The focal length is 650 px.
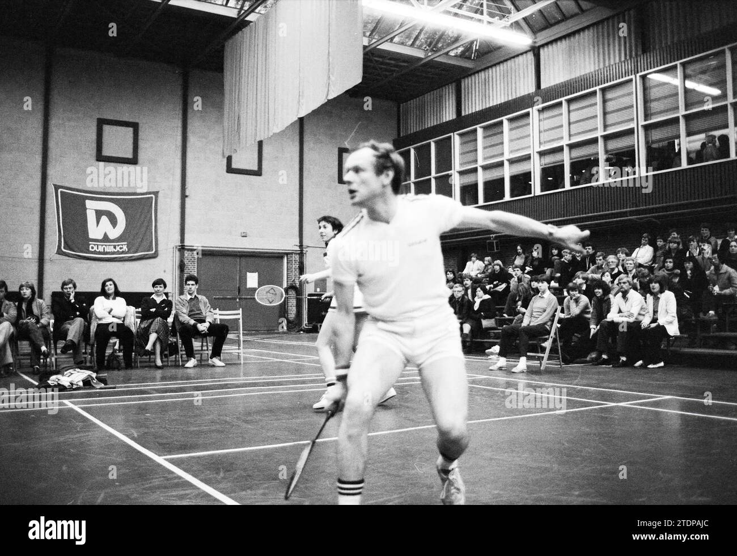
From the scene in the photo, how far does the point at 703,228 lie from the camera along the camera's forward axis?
13.1m

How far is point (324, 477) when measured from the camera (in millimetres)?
4012

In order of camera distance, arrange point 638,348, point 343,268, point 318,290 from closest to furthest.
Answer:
point 343,268, point 638,348, point 318,290

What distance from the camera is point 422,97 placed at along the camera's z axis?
25078 mm

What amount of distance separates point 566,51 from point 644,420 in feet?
52.2

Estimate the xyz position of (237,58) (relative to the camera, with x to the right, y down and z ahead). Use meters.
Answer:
(-3.72, -6.21, 18.39)

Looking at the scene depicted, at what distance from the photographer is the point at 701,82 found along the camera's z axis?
600 inches

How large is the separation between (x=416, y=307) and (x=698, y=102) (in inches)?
587

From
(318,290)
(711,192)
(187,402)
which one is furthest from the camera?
(318,290)

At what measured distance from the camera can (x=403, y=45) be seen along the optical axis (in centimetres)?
2184

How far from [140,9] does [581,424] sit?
17962 mm

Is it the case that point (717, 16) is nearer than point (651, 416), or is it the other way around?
point (651, 416)

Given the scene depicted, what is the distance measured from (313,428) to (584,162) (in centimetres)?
1449

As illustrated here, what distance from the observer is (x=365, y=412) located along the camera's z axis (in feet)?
9.13

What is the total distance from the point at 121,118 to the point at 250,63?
5837mm

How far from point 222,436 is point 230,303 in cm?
1805

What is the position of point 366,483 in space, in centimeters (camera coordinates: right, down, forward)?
(-1, 122, 388)

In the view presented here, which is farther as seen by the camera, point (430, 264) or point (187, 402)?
point (187, 402)

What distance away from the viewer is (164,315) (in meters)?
11.2

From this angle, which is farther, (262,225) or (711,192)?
(262,225)

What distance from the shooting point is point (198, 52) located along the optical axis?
21516mm

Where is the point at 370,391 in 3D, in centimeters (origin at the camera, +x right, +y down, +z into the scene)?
(1, 50, 283)

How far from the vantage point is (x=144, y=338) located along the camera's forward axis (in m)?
11.2
